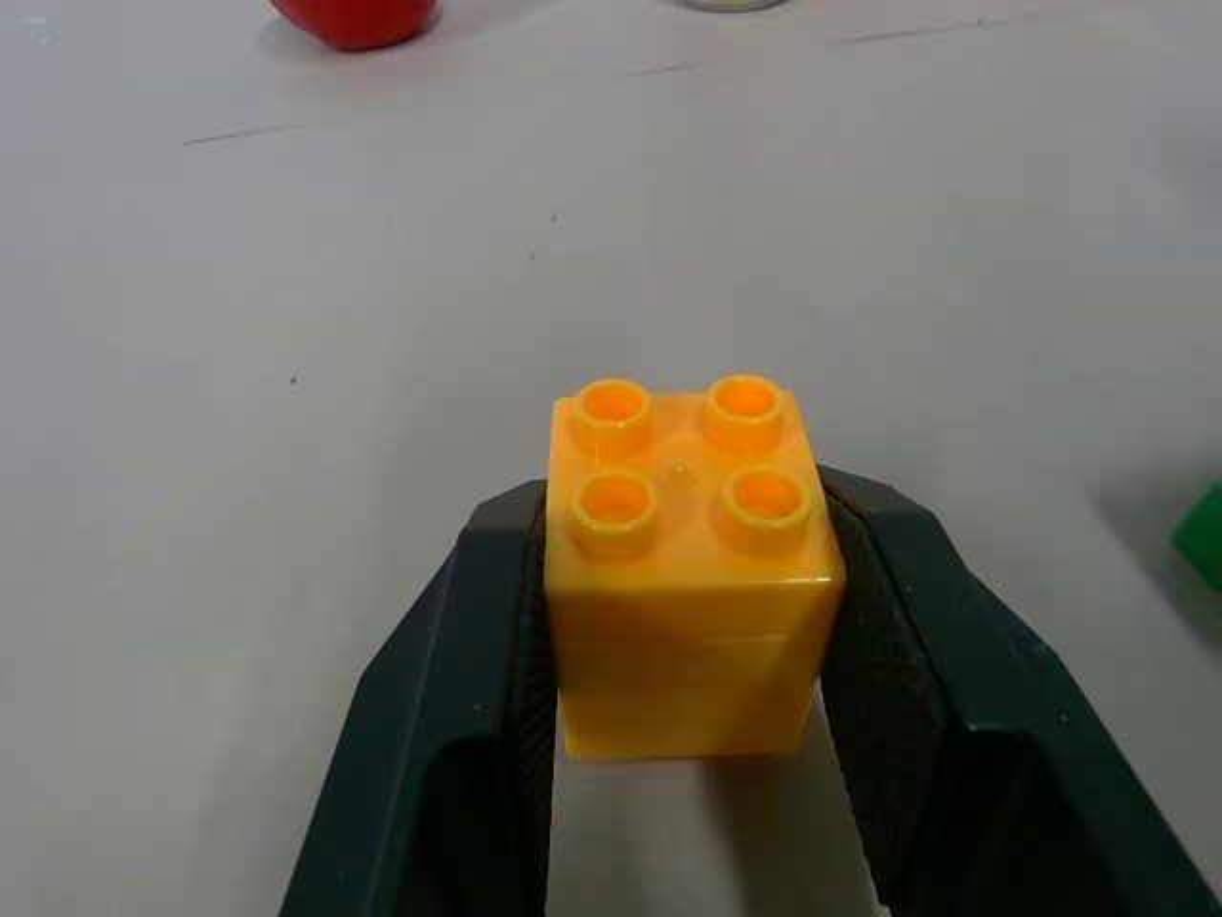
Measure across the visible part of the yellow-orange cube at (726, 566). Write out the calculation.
True span ≈ 3.1 cm
Opposite edges: (544, 572), (842, 563)
Apparent span = sqrt((842 - 544)^2 + (572 - 563)^2) = 298 px
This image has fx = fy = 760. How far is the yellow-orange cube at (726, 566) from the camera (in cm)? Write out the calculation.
Distance = focal length * true span / apparent span = 760 * 3.1 / 298 = 7.9 cm
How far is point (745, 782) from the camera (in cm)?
9.2
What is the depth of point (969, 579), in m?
0.068
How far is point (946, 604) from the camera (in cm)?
6.5
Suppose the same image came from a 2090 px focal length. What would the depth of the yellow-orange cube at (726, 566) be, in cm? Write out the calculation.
Distance = focal length * true span / apparent span = 2090 * 3.1 / 298 = 21.7 cm
